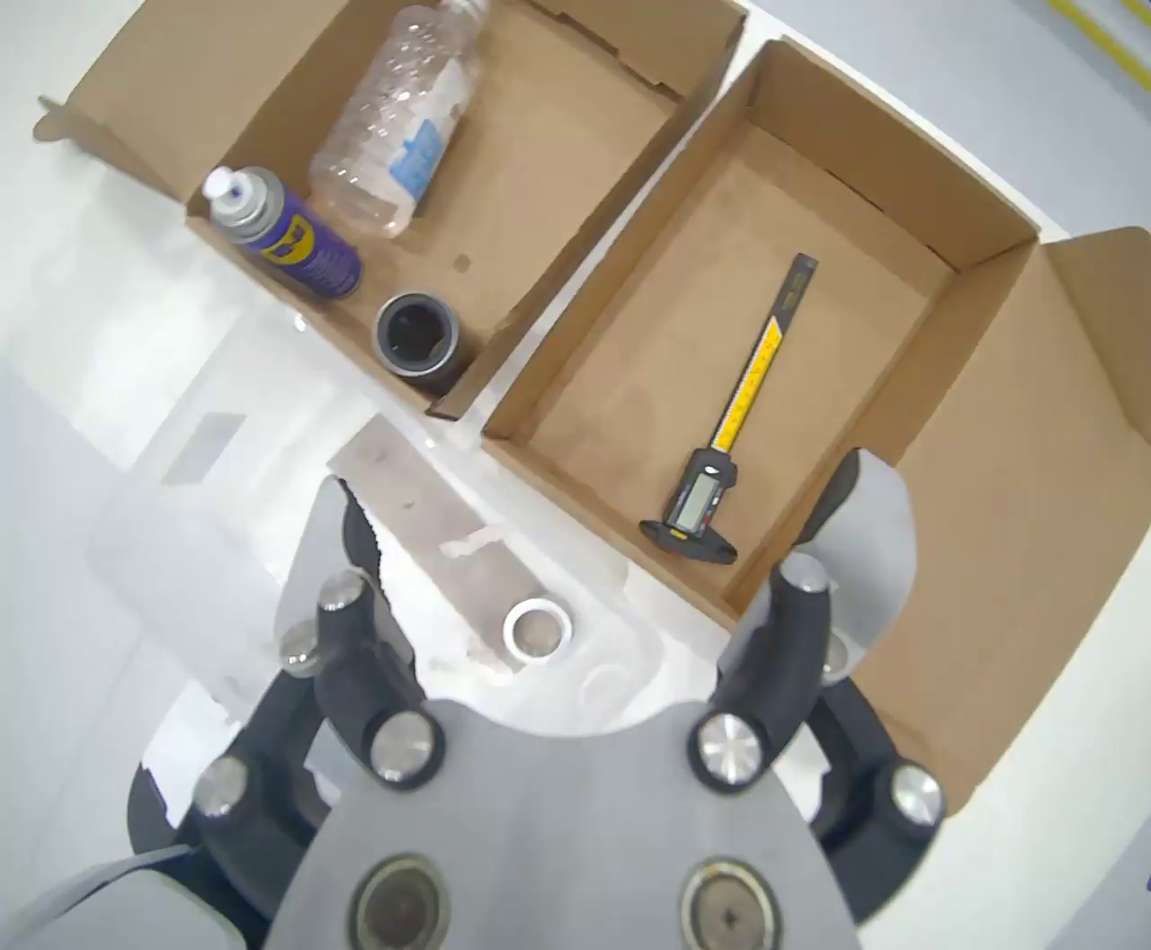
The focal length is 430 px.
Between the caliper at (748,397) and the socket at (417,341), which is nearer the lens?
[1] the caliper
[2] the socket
[2]
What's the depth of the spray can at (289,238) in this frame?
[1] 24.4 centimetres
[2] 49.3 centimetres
[1]
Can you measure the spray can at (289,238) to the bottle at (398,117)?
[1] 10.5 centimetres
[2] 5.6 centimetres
[1]
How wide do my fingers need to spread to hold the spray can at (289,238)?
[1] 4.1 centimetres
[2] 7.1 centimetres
[1]
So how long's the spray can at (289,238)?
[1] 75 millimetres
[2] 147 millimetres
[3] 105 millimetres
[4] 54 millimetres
[3]
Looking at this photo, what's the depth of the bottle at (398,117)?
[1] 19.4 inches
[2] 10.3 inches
[2]
